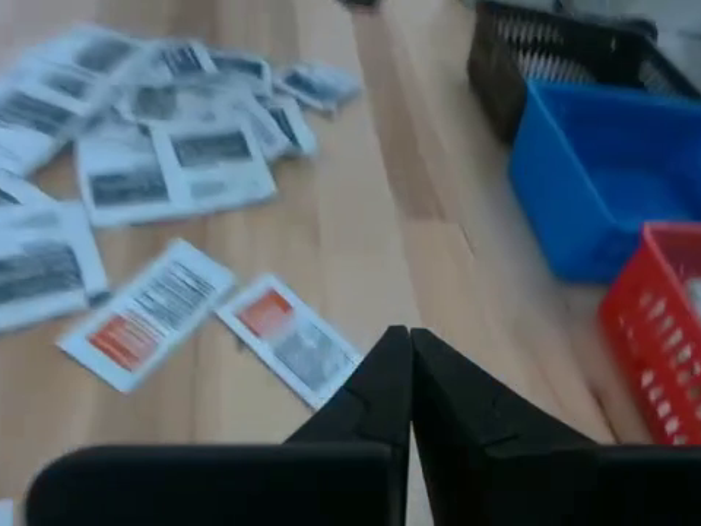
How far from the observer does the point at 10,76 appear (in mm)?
253

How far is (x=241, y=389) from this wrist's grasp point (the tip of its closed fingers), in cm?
9.7

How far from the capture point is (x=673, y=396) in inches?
7.56

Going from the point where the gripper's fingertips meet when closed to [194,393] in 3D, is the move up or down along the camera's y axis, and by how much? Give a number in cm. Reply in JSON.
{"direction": "down", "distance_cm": 3.0}

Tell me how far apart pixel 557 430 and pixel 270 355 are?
0.477 ft

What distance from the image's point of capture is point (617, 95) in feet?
0.939

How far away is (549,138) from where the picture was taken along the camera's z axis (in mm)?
247

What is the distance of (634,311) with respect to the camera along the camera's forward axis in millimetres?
212

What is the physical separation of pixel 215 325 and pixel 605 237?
17.7 centimetres

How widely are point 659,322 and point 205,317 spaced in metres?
0.190

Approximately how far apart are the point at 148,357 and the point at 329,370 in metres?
0.069

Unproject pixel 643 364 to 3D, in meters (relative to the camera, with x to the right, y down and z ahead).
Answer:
(0.131, 0.046, 0.209)

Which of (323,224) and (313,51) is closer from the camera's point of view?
(323,224)

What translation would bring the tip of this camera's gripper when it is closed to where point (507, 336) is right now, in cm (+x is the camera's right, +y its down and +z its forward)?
(6.1, 1.7, 11.7)

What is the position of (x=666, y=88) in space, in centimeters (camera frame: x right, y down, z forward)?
(23.5, -13.0, 34.4)

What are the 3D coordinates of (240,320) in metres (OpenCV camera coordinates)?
(-0.046, 0.024, 0.199)

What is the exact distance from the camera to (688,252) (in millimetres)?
223

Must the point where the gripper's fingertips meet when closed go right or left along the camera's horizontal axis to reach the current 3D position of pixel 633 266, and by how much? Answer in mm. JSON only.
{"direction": "right", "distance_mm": 114}

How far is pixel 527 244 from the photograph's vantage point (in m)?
0.268

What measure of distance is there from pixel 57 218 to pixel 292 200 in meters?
0.105

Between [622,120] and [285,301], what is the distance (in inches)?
9.70

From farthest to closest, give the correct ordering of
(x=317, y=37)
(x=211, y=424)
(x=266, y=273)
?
(x=317, y=37)
(x=266, y=273)
(x=211, y=424)

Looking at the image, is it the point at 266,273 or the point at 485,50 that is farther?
the point at 485,50

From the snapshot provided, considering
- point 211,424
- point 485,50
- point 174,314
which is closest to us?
point 211,424

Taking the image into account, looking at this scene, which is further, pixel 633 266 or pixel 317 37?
pixel 317 37

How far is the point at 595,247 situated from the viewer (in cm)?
22.3

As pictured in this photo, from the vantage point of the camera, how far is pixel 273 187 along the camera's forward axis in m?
0.247
